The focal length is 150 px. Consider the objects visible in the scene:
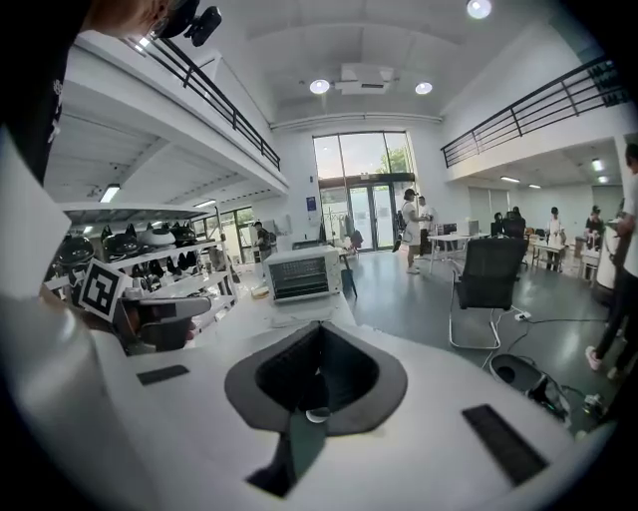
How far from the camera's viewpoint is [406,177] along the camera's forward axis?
4474 millimetres

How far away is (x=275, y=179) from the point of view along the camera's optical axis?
12.298 ft

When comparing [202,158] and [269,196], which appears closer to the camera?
[202,158]

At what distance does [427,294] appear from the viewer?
1.993 m

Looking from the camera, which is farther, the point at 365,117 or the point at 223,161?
the point at 365,117

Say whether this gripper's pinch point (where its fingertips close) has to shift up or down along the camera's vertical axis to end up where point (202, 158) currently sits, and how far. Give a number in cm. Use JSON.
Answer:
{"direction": "up", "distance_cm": 166.4}

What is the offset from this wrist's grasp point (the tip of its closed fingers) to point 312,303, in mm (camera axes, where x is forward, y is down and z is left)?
(719, 248, 53)

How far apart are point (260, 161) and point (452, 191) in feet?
19.180

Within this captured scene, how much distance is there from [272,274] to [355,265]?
128.11 inches

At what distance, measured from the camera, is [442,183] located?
4068 millimetres

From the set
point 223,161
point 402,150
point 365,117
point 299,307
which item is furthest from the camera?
point 402,150

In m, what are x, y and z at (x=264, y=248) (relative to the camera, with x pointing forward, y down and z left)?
(4.546, -0.086, 1.828)

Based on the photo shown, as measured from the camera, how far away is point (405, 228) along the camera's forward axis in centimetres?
270.5

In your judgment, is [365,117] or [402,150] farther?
[402,150]

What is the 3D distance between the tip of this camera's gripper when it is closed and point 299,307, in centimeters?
74.9

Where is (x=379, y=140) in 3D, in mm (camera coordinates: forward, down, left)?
(4397, -3844, -1953)

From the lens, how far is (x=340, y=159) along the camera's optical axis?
4611 millimetres

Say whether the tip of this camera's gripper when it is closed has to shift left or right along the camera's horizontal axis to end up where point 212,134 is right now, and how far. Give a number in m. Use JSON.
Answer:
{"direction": "left", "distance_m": 1.461}

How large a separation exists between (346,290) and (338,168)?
404.4 centimetres

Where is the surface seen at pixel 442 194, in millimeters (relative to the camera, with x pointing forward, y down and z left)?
(4126, -1898, -3987)

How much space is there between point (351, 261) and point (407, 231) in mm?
1947

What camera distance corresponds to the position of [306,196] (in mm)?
4711

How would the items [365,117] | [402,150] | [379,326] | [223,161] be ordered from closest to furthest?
[379,326] < [223,161] < [365,117] < [402,150]

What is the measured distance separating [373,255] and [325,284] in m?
4.209

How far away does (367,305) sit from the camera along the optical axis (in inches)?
80.65

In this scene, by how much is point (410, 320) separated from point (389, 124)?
598.6 cm

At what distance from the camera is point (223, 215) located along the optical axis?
504.5cm
